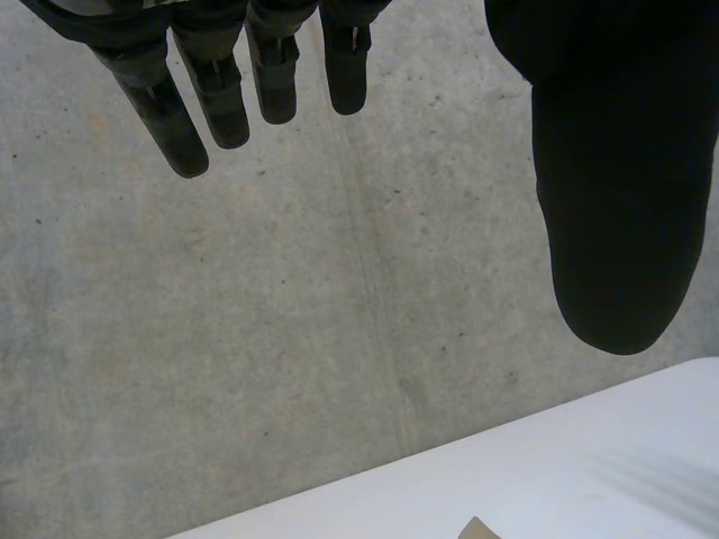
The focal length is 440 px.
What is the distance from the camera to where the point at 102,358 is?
2.001 ft

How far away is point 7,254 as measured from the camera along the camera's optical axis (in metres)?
0.588

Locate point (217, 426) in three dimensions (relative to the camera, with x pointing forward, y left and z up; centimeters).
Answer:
(64.3, 21.0, -22.4)

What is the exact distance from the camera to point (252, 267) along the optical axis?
0.667m

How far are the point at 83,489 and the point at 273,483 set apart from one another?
0.256m

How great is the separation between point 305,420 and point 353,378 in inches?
3.81

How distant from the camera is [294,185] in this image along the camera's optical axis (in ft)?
2.262

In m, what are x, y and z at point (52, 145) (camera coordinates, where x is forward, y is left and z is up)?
(0.608, 0.429, 0.178)

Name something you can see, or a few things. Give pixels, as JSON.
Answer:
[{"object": "shorts", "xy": [482, 528]}]

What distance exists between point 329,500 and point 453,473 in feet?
0.600

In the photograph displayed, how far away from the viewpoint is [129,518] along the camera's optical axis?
60.8 cm

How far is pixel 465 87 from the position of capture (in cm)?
77.4

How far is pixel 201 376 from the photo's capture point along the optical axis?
2.103 feet

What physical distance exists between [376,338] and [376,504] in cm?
23.9

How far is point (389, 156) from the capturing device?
731 mm
